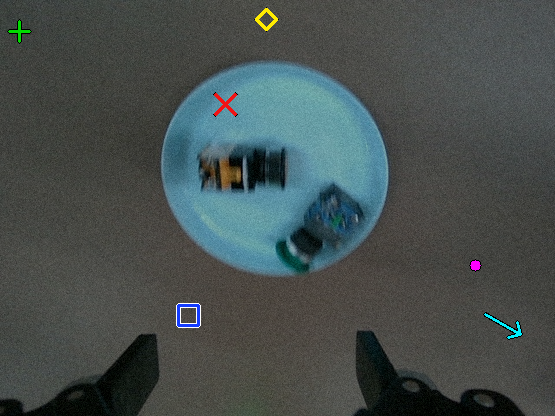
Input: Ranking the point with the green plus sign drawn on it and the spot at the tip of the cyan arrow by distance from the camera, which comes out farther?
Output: the spot at the tip of the cyan arrow
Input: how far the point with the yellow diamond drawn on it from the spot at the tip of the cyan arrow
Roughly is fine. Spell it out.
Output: thirty-nine centimetres
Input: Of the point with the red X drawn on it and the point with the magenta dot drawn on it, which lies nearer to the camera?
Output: the point with the red X drawn on it
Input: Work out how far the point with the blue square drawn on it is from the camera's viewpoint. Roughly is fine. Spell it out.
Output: thirty-eight centimetres
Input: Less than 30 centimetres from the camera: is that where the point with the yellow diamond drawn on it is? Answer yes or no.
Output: yes
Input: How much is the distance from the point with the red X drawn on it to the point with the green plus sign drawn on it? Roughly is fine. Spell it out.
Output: sixteen centimetres
